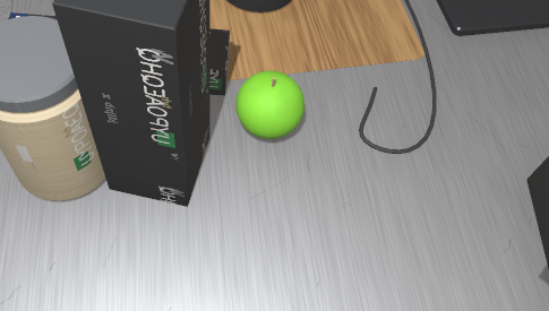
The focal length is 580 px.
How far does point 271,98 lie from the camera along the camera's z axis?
487mm

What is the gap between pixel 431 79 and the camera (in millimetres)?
581

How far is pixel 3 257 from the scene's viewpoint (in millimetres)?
455

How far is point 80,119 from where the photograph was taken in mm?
407

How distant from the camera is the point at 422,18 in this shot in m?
0.629

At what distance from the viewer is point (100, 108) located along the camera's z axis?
386 mm

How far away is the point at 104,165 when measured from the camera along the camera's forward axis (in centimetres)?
45.6

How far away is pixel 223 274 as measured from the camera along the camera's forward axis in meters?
0.464
